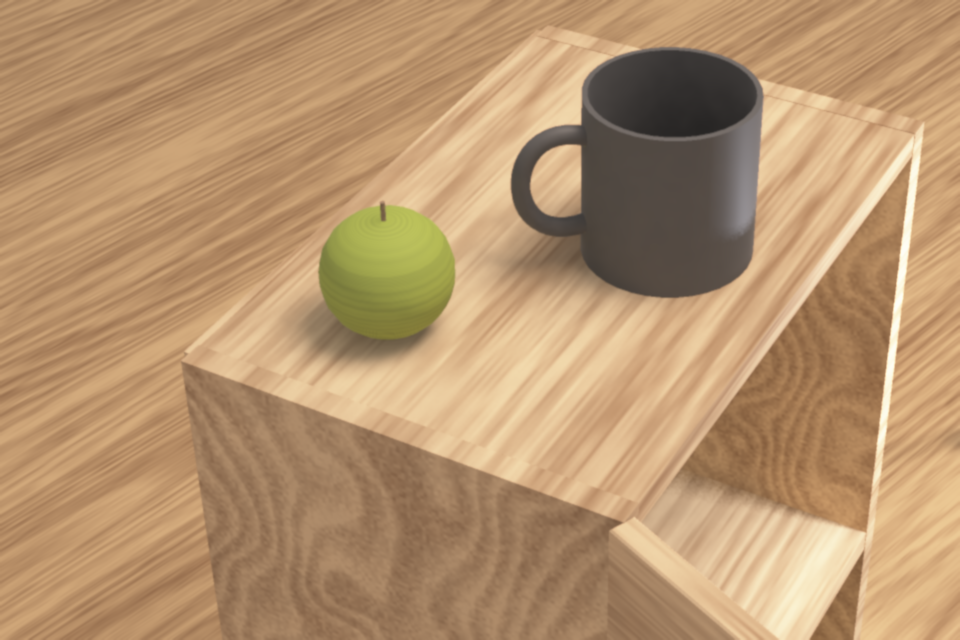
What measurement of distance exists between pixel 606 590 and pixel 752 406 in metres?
0.403

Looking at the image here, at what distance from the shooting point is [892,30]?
241.9 cm

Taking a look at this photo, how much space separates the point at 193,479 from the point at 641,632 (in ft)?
3.256

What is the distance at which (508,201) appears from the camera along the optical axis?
1063 mm

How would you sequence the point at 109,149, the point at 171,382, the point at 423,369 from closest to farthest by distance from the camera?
the point at 423,369 < the point at 171,382 < the point at 109,149

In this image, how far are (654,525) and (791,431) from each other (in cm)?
10.7

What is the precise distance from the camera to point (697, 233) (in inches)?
38.20

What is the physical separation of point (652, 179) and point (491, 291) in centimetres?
10.4

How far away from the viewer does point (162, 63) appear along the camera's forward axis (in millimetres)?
2403

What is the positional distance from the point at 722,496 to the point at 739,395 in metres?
0.078

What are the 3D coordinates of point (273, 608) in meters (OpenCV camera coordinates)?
(-0.106, 0.148, 1.036)

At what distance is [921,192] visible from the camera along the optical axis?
214.4cm

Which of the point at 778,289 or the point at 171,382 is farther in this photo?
the point at 171,382

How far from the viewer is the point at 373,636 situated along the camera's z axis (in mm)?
1005

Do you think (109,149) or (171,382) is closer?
(171,382)

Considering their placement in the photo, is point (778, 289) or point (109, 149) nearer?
point (778, 289)

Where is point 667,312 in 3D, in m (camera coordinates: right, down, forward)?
(0.091, -0.004, 0.983)

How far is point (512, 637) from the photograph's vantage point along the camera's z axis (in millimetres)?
948

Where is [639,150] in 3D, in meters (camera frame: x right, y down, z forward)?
(0.074, -0.079, 0.945)

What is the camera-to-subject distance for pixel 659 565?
2.771 feet

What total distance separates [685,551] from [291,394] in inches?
16.36

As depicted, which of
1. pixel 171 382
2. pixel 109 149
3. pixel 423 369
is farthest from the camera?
pixel 109 149

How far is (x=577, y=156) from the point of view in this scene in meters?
1.096
